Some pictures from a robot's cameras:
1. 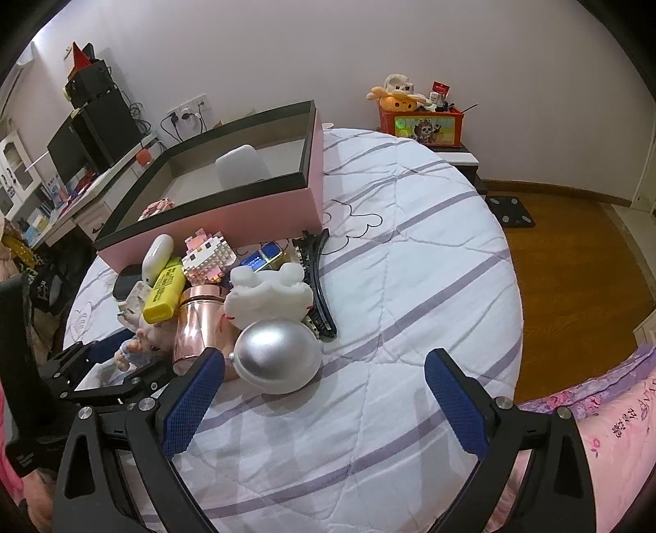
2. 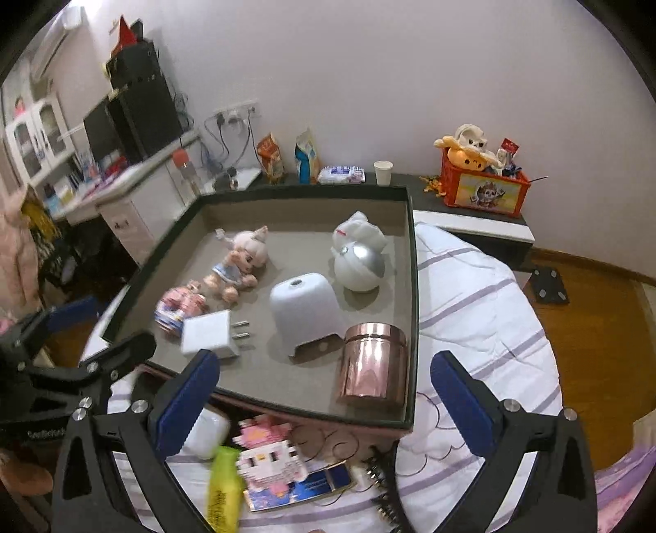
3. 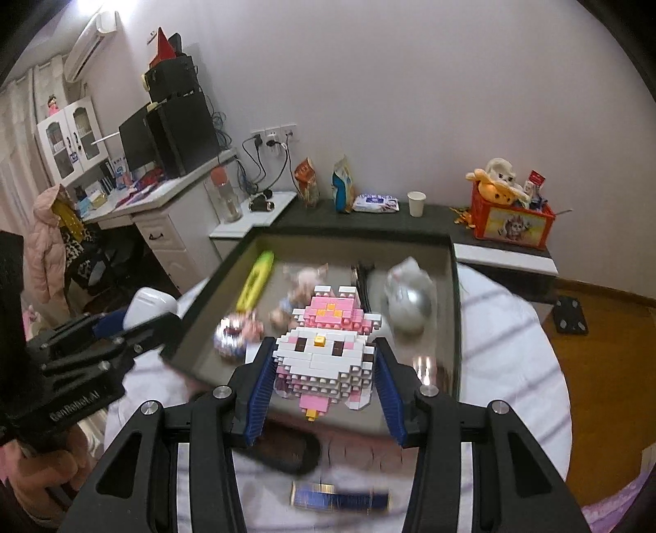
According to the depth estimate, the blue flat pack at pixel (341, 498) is 14 cm from the camera.
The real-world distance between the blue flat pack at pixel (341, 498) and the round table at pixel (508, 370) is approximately 20 cm.
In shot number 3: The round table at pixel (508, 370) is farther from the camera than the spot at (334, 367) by 11 cm.
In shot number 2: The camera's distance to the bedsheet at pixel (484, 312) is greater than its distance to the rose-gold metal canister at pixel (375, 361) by 5 cm.
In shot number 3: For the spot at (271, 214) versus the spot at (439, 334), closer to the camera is the spot at (439, 334).
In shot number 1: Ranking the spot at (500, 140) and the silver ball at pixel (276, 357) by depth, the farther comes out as the spot at (500, 140).
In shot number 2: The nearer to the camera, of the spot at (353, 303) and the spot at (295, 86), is the spot at (353, 303).
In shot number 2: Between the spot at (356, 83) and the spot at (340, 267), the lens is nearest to the spot at (340, 267).
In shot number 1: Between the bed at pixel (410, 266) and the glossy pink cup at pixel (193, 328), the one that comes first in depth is the glossy pink cup.
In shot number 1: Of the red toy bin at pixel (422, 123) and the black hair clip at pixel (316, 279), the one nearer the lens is the black hair clip.
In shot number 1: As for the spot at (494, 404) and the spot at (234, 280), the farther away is the spot at (234, 280).
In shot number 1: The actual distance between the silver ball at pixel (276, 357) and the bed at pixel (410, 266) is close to 11 cm.
